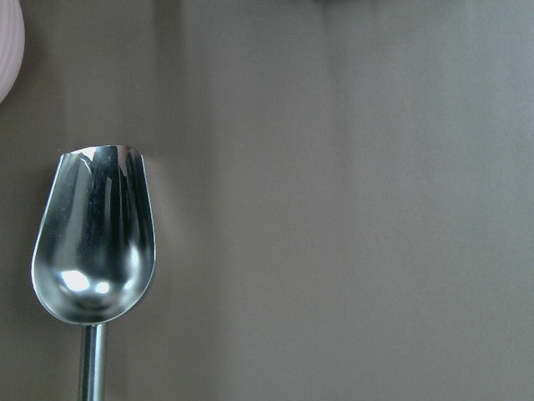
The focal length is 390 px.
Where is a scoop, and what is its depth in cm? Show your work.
Pixel: (93, 259)
Edge pixels: (33, 255), (149, 285)
Span in the image = √((149 − 33)² + (285 − 255)²) = 120 px
Physical span ≈ 9.5 cm
Distance from the camera = focal length × physical span / span in the image = 390 × 9.5 / 120 = 30.9 cm
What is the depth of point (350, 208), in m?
0.333
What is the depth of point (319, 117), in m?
0.336
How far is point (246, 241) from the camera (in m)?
0.335
